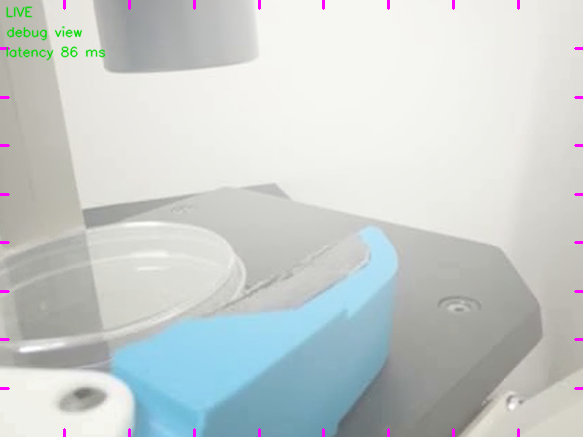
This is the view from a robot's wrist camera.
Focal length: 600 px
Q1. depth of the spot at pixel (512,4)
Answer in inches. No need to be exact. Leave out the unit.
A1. 11

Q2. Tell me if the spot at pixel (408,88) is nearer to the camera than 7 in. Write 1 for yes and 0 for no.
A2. 0

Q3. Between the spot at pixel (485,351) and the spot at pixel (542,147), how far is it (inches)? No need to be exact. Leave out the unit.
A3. 7

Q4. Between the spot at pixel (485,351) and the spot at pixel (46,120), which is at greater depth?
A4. spot at pixel (46,120)

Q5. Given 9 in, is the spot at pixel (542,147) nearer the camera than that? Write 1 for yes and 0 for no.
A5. 0

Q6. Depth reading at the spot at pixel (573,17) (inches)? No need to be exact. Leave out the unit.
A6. 11

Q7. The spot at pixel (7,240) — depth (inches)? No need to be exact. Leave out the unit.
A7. 10

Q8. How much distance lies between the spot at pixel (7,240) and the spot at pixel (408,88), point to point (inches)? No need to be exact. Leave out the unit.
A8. 9

